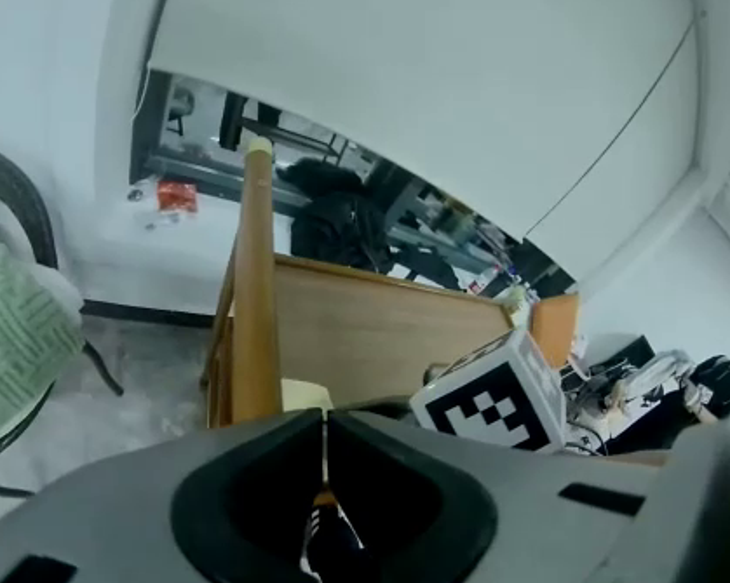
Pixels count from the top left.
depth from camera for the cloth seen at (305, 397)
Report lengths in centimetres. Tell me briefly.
The camera sees the cloth seen at (305, 397) at a depth of 22.8 centimetres.
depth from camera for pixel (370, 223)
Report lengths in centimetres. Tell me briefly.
The camera sees pixel (370, 223) at a depth of 93.1 centimetres.
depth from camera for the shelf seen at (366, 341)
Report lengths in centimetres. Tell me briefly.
The camera sees the shelf seen at (366, 341) at a depth of 36.2 centimetres.
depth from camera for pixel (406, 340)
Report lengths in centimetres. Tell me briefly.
The camera sees pixel (406, 340) at a depth of 41.1 centimetres.
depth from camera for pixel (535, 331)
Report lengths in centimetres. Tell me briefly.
The camera sees pixel (535, 331) at a depth of 141.6 centimetres.
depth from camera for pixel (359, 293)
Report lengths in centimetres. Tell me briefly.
The camera sees pixel (359, 293) at a depth of 40.0 centimetres.
